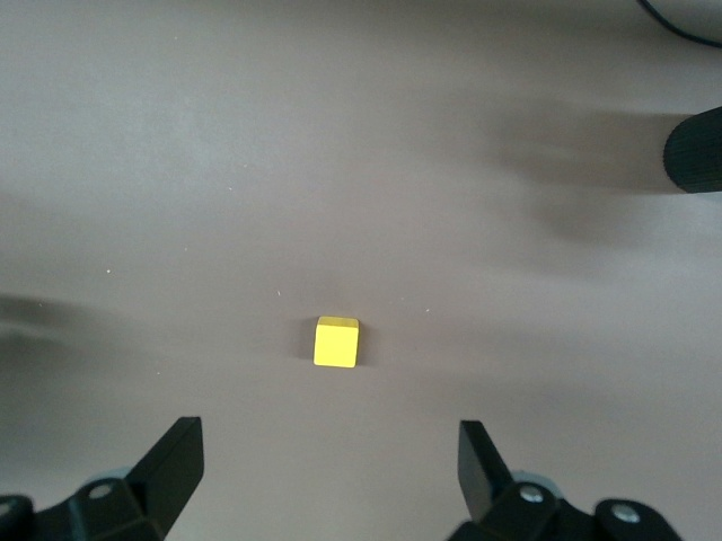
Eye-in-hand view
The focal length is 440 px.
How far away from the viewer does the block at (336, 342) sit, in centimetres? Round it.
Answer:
52 centimetres
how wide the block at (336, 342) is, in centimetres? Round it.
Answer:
5 centimetres
